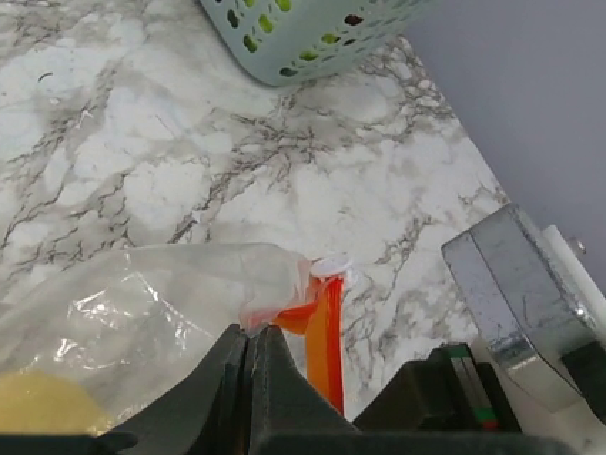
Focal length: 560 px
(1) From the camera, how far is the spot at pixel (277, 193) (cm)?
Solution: about 41.5 centimeters
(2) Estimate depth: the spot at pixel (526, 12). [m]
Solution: about 0.583 meters
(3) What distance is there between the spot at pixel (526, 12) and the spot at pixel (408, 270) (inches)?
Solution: about 12.0 inches
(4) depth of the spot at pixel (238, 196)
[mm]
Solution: about 391 millimeters
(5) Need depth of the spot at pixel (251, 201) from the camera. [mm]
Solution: about 397 millimeters
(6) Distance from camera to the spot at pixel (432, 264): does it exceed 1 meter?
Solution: nope
